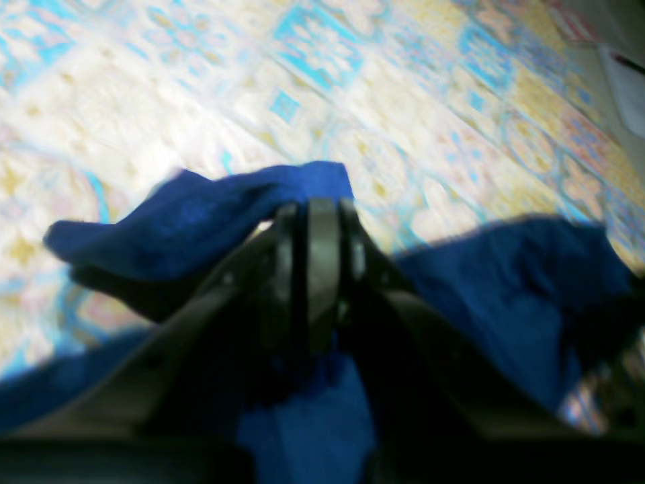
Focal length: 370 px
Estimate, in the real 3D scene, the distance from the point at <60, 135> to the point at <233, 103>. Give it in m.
~0.117 m
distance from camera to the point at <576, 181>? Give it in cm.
~49.9 cm
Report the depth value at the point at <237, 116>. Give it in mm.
~278 mm
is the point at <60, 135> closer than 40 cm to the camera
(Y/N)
Y
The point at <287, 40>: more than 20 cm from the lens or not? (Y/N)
Y
